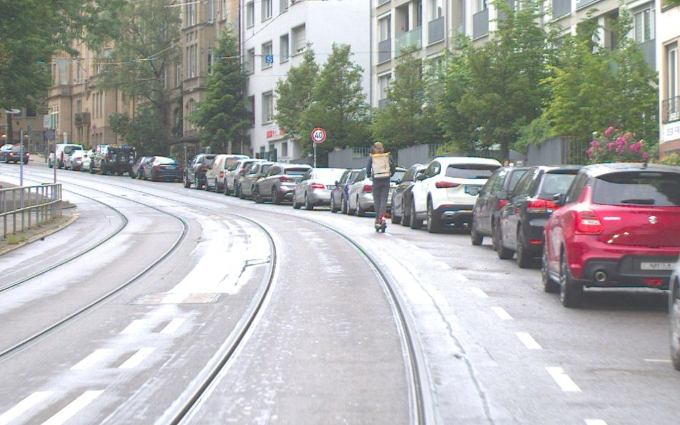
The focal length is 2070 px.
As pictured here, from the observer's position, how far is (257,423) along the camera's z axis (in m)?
11.8

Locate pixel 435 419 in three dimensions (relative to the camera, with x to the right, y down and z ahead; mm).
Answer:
(548, 1189, 11946)

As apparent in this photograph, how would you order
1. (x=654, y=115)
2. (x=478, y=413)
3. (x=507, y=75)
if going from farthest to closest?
(x=507, y=75) → (x=654, y=115) → (x=478, y=413)

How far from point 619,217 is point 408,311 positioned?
7.96 ft

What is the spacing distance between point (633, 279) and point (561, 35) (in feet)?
145

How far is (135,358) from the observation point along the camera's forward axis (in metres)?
15.9

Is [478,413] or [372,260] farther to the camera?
[372,260]

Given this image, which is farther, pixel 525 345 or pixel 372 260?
pixel 372 260

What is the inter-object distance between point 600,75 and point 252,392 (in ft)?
153

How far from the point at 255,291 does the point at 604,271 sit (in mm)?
4559

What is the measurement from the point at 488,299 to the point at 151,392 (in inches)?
369

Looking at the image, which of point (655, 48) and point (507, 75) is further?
point (507, 75)

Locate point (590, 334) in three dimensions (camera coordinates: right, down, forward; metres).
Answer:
(2.23, 1.07, 18.42)

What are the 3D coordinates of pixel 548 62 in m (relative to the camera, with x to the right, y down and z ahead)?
(6.45, -4.62, 64.06)

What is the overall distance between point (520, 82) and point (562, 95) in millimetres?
1554

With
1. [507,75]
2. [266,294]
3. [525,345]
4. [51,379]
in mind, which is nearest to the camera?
[51,379]

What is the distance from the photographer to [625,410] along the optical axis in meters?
12.7

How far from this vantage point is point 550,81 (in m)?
64.9

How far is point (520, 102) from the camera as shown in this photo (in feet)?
208

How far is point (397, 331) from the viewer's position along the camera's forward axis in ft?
59.2

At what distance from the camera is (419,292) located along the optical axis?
76.0ft

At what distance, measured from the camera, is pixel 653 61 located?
57324 mm

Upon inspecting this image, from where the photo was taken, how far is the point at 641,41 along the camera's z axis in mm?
58051
